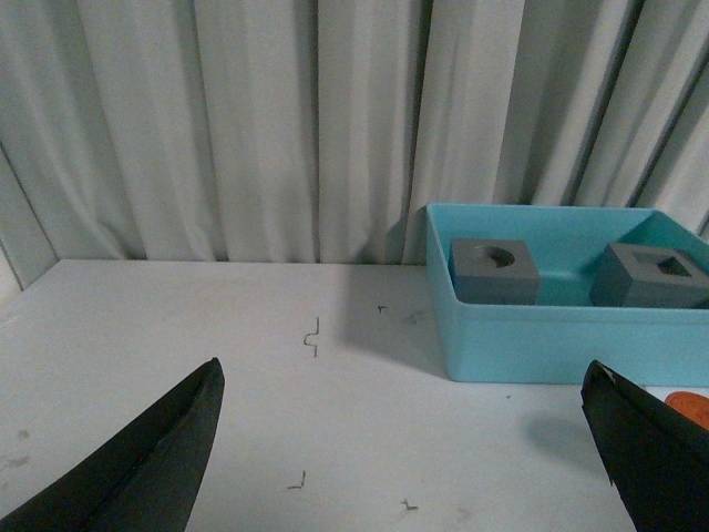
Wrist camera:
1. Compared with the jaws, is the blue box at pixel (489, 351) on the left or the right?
right
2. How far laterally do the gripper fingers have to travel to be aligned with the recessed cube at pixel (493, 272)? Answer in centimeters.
right 14.4 cm
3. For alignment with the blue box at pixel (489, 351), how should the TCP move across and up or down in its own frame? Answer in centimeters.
right 12.3 cm / down 21.3 cm
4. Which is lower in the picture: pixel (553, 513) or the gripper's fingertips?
pixel (553, 513)
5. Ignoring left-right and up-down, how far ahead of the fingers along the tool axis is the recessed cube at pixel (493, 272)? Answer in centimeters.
approx. 34.1 cm
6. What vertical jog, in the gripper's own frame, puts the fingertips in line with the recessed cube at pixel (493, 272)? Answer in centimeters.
down 17.2 cm
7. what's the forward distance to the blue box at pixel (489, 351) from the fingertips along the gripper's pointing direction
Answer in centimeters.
approx. 25.7 cm
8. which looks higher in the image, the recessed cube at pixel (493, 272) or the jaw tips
the recessed cube at pixel (493, 272)
